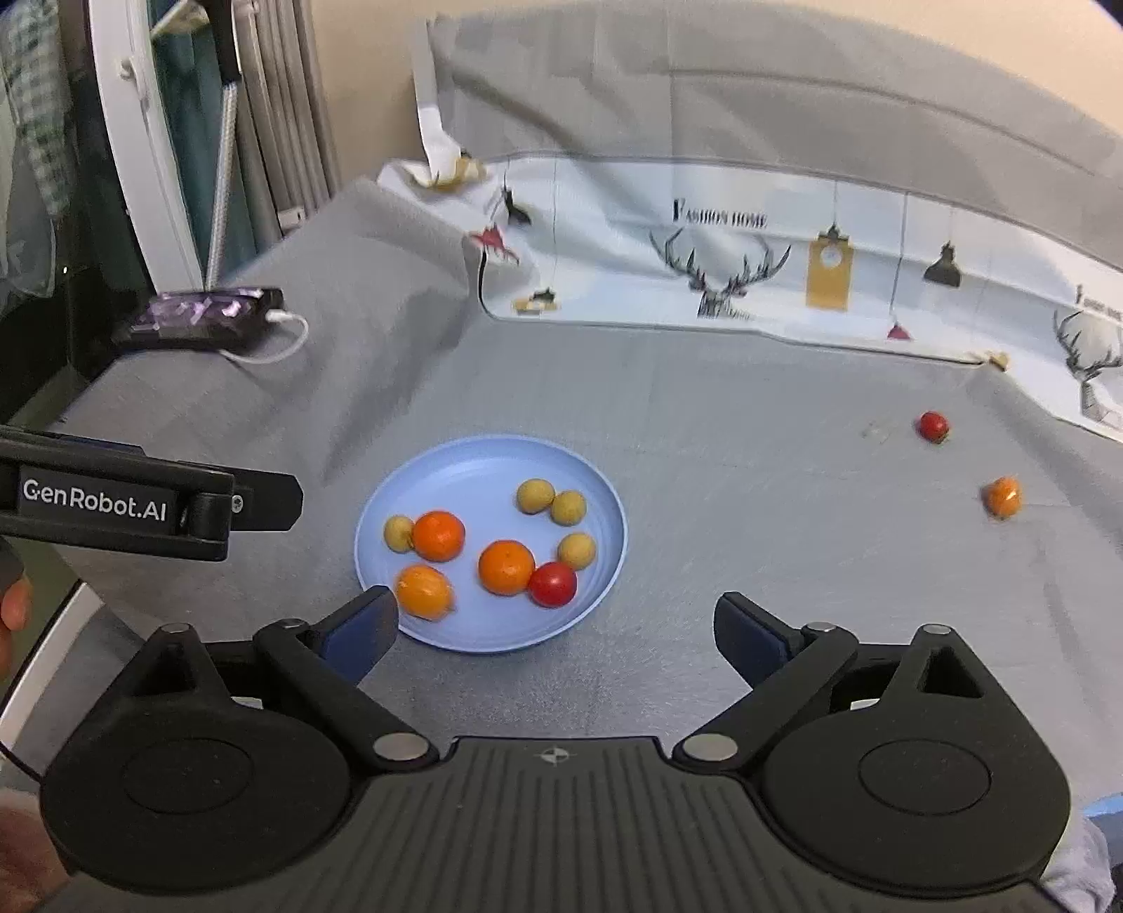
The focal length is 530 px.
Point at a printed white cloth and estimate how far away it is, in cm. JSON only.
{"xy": [808, 267], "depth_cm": 60.5}
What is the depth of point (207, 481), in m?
0.106
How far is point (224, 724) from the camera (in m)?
0.053
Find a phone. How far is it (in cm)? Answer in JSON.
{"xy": [204, 320], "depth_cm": 33.7}
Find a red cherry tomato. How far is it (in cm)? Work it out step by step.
Position in the image: (553, 583)
Opposite edges: (528, 584), (577, 584)
Size in pixels = 577 - 528 = 49 px
Real size ≈ 3.2 cm
Distance from the camera = focal length × real size / size in pixels = 530 × 3.2 / 49 = 34.6 cm
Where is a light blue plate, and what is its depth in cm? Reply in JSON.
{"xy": [492, 457], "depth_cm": 44.0}
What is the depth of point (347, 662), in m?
0.098
